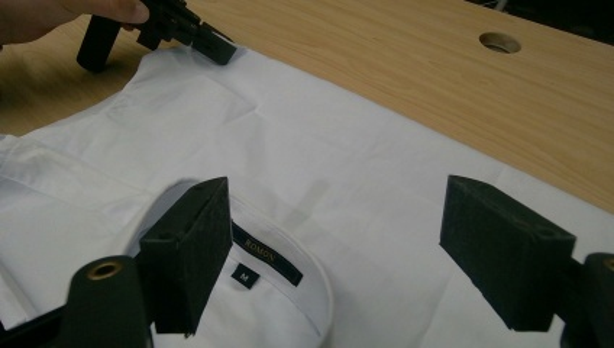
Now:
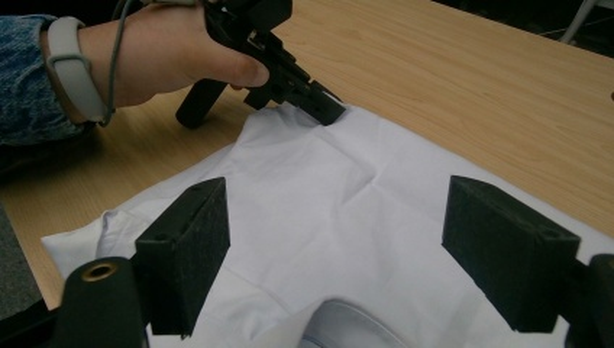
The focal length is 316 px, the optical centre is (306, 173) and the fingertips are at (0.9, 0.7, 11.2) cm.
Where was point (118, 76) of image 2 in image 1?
out of view
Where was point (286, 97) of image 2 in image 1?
[172, 35]
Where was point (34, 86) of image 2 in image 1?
out of view
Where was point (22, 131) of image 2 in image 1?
out of view
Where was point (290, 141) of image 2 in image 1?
[185, 79]
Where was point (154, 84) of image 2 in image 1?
[34, 17]
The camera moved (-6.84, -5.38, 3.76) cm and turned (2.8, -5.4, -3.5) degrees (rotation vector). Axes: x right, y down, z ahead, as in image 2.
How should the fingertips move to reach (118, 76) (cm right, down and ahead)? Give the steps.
In image 1: out of view, so can't triangulate
Estimated depth ≈ 21.1 cm
Right of the camera ≈ -12.7 cm
Down from the camera ≈ -6.6 cm
From the fingertips = (right, down, depth) - fingertips = (-12.7, -6.6, 21.1) - (0.9, 0.7, 11.2) = (-13.6, -7.3, 9.9) cm
Would closing now pinch that exact spot? no
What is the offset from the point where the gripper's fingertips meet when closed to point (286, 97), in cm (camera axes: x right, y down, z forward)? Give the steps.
In image 1: (172, 35)
Lens distortion: small
Without the rotation = (172, 35) rotated by (-2.8, 5.4, 3.5) degrees = (216, 51)
Parallax in x = 216 - 286 = -70 px
Pixels from centre = 216 - 306 = -90 px
Depth = (focal length × move right - pixels from centre × move ahead) / parallax = (316 × (-6.84) - (-90) × 3.76) / (-70) = (-2161.44 - (-338.4)) / (-70) = -1823.04 / (-70) = 26.0 cm
Right of the camera = (x - centre x) × depth / focal length = (286 - 306) × 26.0 / 316 = -1.6 cm
Down from the camera = (y - centre y) × depth / focal length = (97 - 173) × 26.0 / 316 = -6.3 cm
From the fingertips = (right, down, depth) - fingertips = (-1.6, -6.3, 26.0) - (0.9, 0.7, 11.2) = (-2.5, -7.0, 14.8) cm
Would closing now pinch that exact spot? no
